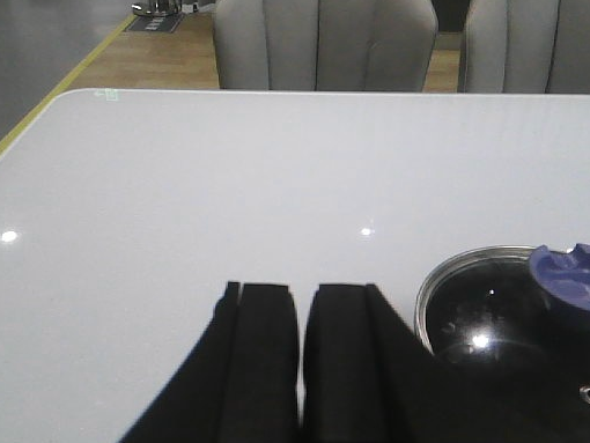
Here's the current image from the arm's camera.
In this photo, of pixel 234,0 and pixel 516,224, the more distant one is pixel 234,0.
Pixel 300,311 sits 48.2 centimetres from the camera.
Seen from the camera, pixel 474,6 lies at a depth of 115.3 centimetres.
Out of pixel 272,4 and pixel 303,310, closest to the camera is pixel 303,310.
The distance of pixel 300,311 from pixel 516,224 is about 26.1 centimetres.
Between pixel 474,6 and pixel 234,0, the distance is 50.0 centimetres.
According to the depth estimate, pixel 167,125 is 77.7 centimetres from the camera.
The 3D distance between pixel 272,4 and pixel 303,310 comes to 91.9 centimetres.
